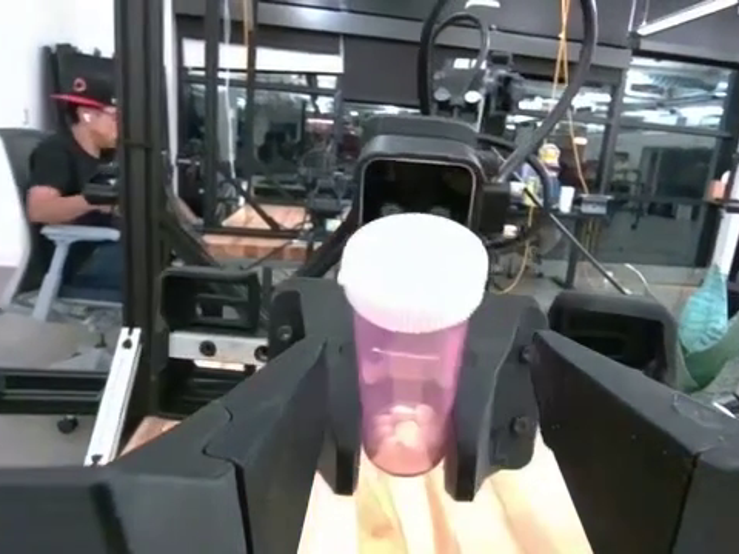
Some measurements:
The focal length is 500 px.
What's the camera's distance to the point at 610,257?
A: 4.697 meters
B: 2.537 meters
A

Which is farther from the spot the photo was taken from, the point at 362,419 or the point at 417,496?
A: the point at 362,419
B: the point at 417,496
B

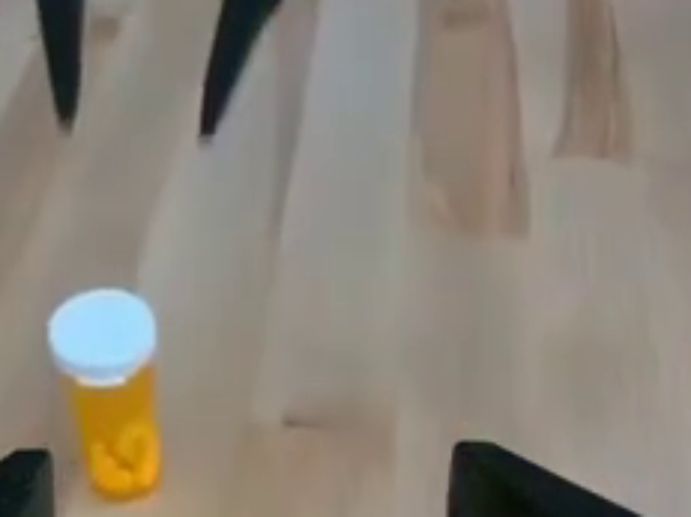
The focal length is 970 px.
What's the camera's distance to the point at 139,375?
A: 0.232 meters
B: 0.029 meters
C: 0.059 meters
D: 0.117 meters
A

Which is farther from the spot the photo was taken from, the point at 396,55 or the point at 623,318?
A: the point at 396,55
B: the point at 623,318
A

